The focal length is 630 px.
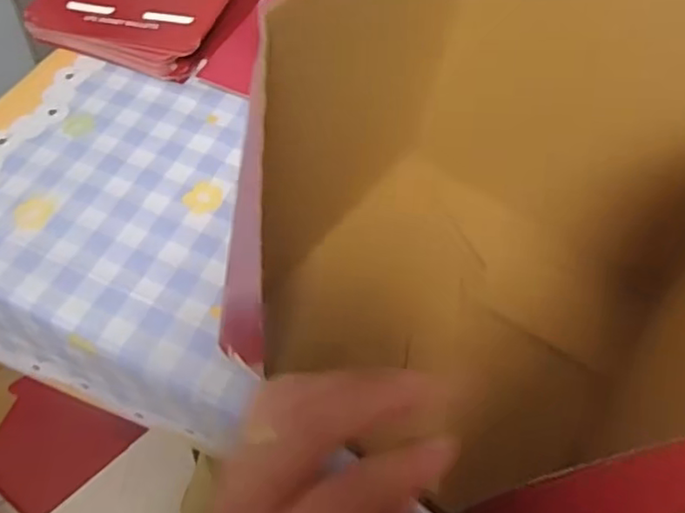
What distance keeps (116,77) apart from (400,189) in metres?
0.358

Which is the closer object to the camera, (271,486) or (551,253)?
(271,486)

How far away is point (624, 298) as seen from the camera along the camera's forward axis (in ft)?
1.414

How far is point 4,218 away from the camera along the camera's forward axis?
523 mm

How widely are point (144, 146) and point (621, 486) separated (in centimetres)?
49.1

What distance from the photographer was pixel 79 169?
22.20 inches

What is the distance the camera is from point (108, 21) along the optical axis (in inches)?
25.50

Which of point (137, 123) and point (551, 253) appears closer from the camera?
point (551, 253)

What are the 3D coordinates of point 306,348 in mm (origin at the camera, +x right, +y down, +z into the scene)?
(-24, 55, 398)

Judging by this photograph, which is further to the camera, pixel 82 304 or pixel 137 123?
pixel 137 123

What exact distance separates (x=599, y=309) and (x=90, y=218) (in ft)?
1.317

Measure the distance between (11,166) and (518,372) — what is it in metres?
0.469

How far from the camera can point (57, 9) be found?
64.7 cm

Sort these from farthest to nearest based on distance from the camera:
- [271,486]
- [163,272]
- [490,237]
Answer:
1. [163,272]
2. [490,237]
3. [271,486]

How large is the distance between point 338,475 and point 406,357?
0.574 feet

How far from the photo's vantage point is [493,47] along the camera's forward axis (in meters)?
0.421

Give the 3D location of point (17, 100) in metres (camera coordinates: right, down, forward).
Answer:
(-0.338, -0.162, 0.607)

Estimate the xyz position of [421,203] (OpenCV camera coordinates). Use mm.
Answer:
(55, -41, 469)

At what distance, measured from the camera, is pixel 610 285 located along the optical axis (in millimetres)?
437

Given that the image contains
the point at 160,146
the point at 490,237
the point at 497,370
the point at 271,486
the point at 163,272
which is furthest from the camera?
the point at 160,146

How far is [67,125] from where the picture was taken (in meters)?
0.592

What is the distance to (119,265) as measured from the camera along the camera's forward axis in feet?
1.677

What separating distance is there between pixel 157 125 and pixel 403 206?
27.9 centimetres
